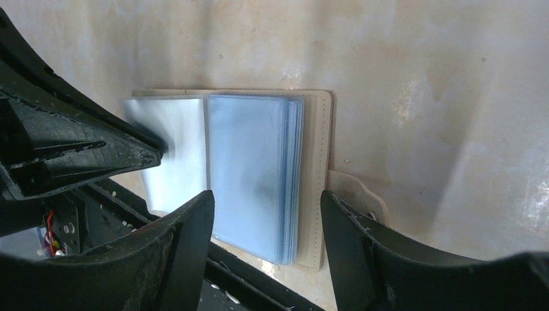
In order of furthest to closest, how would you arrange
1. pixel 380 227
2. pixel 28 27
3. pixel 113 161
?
pixel 28 27 → pixel 113 161 → pixel 380 227

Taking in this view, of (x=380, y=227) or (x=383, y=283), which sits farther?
(x=380, y=227)

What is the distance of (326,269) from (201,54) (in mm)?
157

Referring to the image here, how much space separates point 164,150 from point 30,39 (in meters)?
0.279

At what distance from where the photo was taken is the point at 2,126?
0.153m

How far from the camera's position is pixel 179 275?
3.60 inches

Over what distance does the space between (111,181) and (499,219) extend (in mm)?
316

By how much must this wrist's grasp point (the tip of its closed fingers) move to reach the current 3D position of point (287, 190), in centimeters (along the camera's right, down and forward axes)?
(1.1, -0.2, 0.8)

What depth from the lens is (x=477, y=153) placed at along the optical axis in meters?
0.113

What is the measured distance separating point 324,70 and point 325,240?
3.33 inches

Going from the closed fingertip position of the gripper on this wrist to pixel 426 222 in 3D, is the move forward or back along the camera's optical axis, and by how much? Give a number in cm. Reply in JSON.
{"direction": "back", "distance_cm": 2.1}

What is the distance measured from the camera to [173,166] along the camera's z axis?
7.97 inches

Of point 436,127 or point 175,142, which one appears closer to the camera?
point 436,127

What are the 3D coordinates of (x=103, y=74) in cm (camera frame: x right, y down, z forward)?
(-15.7, -7.7, 25.5)

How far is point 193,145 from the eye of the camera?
0.188 metres

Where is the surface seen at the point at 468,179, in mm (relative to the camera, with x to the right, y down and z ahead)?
(81, 9, 117)

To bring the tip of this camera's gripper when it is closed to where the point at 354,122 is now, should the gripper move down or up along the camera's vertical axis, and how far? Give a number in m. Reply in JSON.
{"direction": "up", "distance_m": 0.038}

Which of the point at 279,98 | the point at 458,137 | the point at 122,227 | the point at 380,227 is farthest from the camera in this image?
the point at 122,227

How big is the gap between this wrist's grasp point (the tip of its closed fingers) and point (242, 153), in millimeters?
34

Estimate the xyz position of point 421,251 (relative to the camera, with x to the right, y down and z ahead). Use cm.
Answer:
(3.8, 2.4, 7.2)

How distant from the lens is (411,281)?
54 mm

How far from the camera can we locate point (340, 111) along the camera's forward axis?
0.142m

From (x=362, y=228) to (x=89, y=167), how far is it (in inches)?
6.89

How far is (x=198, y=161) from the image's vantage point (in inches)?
7.43

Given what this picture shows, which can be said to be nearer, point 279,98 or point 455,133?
point 455,133

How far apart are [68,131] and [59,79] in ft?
0.115

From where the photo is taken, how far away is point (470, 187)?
0.117 m
